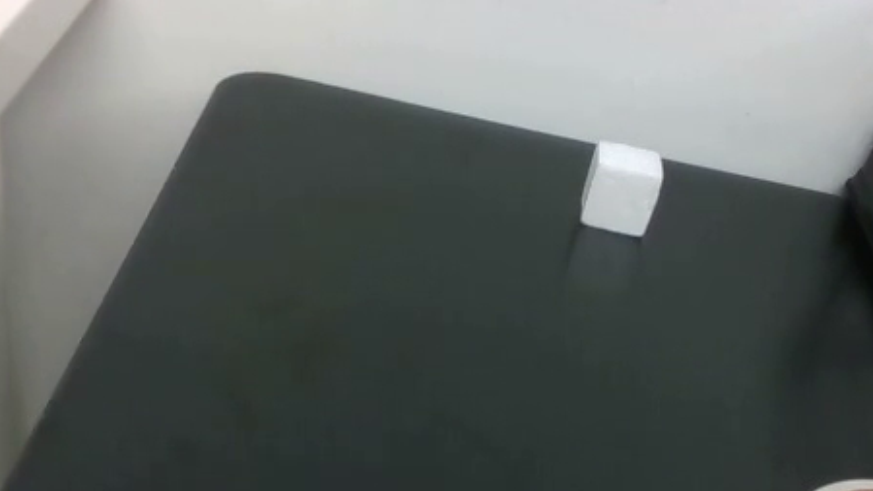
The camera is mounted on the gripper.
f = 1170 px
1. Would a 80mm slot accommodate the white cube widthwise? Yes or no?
Yes
